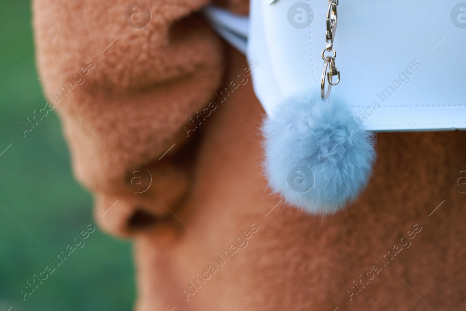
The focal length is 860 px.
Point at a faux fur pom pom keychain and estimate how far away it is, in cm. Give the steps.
Position in the image: (316, 154)
Opposite edges: (289, 99), (343, 206)
Size in the image = √((343 - 289)² + (206 - 99)²) = 120 px
Actual size ≈ 8.0 cm
Depth = focal length · actual size / size in the image = 860 · 8.0 / 120 = 57.3 cm
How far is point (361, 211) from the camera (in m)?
0.669
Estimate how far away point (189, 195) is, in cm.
76.5
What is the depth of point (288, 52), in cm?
61.2
